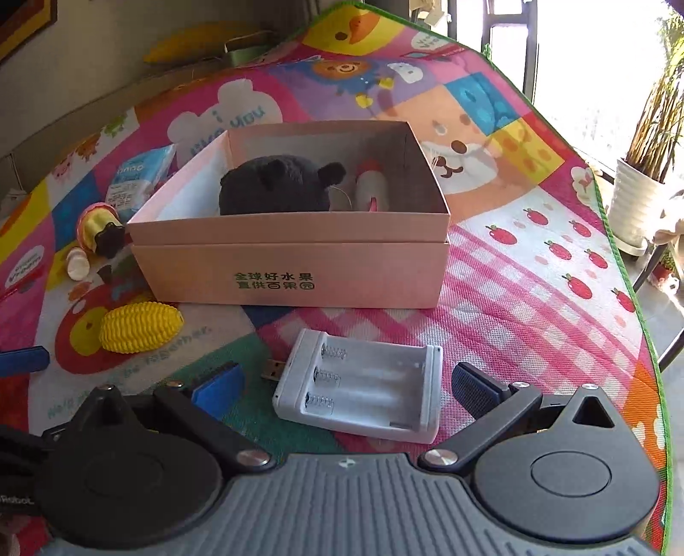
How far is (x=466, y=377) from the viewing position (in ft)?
0.387

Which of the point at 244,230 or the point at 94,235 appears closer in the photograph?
the point at 244,230

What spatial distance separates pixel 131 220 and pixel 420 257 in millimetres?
180

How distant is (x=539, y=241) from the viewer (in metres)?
0.271

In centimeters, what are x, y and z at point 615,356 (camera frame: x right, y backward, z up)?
(18.9, -16.2, -4.7)

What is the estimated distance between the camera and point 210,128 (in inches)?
13.56

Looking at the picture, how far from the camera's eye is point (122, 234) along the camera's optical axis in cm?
26.0

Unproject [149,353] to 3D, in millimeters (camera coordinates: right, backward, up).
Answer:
(-128, -176, -41)

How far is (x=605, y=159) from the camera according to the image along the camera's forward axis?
1.481 m

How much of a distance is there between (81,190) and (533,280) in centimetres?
55.4

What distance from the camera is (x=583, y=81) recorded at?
1.370 meters

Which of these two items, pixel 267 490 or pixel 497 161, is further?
pixel 497 161

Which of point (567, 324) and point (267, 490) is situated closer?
point (267, 490)

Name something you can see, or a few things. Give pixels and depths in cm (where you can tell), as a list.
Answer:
- black plush toy [278,185]: 20.1 cm
- potted plant [641,171]
- white battery charger [359,394]: 14.9 cm
- yellow toy corn [139,327]: 16.5 cm
- pink cardboard box [291,265]: 17.7 cm

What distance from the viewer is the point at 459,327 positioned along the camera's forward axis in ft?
0.610

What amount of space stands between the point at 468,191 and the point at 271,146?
22.4 centimetres

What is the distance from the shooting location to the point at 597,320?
7.42 inches

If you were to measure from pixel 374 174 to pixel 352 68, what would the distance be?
214 millimetres
